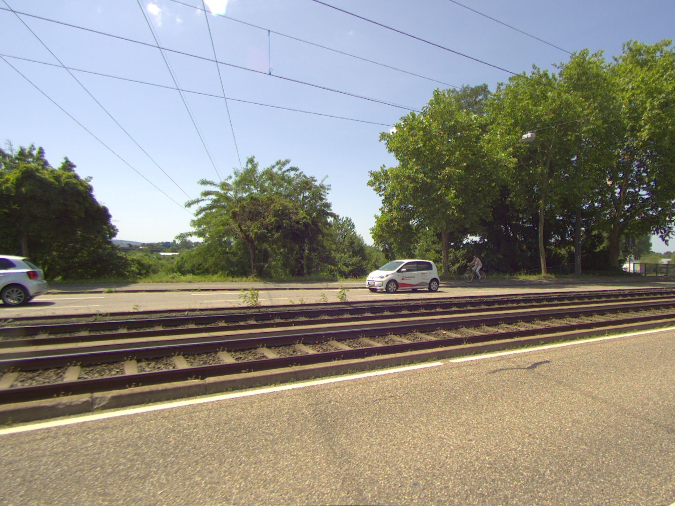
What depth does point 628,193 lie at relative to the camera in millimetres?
40333

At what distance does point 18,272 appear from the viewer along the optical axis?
40.5ft

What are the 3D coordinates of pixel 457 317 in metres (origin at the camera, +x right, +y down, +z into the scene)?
(2.80, 1.45, 9.52)

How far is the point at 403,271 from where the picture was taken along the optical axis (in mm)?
18794

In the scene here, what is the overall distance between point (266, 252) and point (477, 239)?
20509mm

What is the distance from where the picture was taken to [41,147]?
25.2 meters

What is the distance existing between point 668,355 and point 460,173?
20.9m

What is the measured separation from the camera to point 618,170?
3672 cm

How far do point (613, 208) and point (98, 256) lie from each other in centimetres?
4264

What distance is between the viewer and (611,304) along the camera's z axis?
1261cm

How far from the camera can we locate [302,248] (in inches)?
1689

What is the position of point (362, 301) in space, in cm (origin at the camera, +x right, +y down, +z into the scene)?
(76, 141, 1257)

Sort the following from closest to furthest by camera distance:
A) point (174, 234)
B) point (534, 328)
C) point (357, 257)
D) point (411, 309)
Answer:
point (534, 328)
point (411, 309)
point (174, 234)
point (357, 257)

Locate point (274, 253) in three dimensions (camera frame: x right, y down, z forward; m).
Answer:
(-5.73, 0.01, 38.35)

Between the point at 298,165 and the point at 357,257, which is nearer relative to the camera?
the point at 298,165

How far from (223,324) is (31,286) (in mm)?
7746

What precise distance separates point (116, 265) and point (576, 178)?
32143 millimetres

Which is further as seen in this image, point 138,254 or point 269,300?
point 138,254

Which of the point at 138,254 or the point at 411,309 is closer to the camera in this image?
the point at 411,309

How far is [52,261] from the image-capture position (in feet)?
42.1

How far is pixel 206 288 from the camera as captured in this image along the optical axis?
17749mm

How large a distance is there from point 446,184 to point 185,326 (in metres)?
21.2

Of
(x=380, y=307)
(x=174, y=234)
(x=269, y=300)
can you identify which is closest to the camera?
(x=380, y=307)
